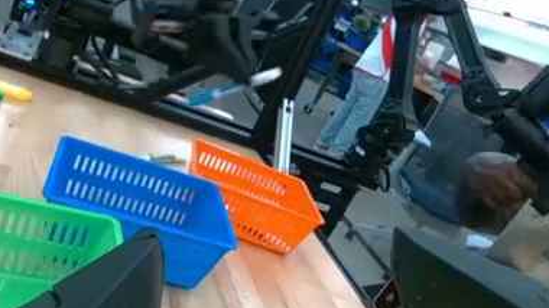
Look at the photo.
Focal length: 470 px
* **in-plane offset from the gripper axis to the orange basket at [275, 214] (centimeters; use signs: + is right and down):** 3, 16
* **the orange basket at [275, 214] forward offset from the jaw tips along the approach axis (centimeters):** 34
